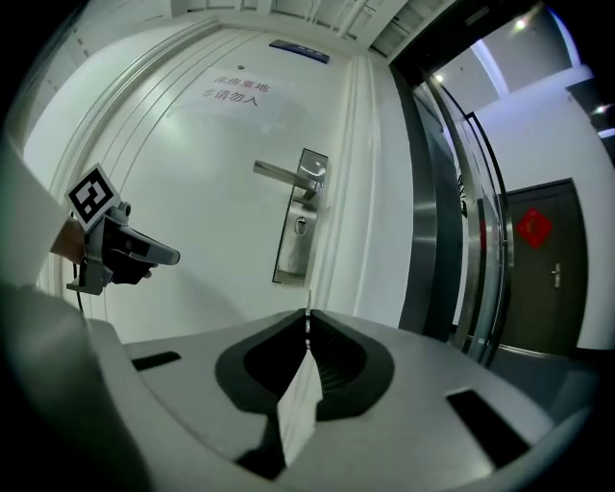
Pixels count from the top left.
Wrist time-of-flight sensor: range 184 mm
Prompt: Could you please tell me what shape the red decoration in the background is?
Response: It is a diamond, like a square turned on its corner.

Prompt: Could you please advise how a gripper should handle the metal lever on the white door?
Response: Hold the lever firmly near its free end and turn it gently, without forcing it if it resists.

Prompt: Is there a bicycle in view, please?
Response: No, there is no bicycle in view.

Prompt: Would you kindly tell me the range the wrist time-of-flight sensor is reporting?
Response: 184 mm

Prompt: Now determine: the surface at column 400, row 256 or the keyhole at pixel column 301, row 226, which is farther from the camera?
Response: the surface at column 400, row 256

